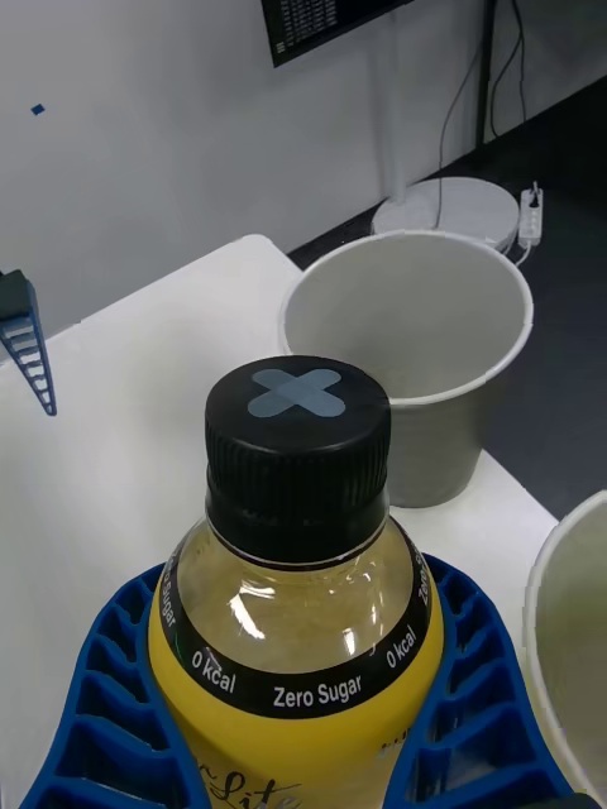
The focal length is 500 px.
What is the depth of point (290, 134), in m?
1.759
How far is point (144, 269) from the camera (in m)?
1.801
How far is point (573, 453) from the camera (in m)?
1.325
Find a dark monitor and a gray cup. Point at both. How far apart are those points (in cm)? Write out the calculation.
Dark monitor: at (290, 29), depth ≈ 122.9 cm
Gray cup: at (435, 326), depth ≈ 53.8 cm
Difference in the image plane ≈ 87.8 cm
Depth difference = 122.9 − 53.8 = 69.1 cm
Distance = √(difference in the image plane² + depth difference²) = √(87.8² + 69.1²) = 111.7 cm
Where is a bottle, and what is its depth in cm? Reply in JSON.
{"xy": [297, 636], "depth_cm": 9.9}
